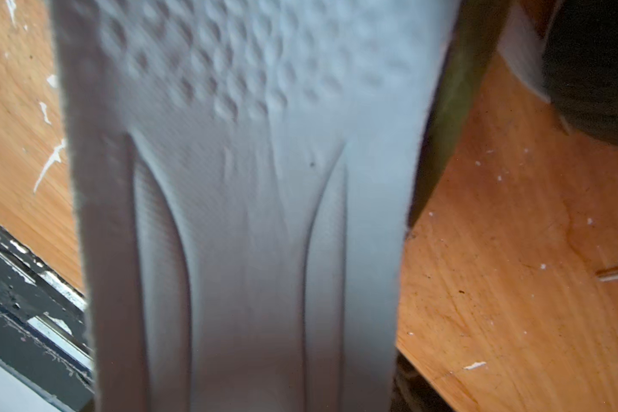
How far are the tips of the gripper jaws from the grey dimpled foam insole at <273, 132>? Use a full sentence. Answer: The gap between the jaw tips and the grey dimpled foam insole at <273, 132> is about 7.4 centimetres.
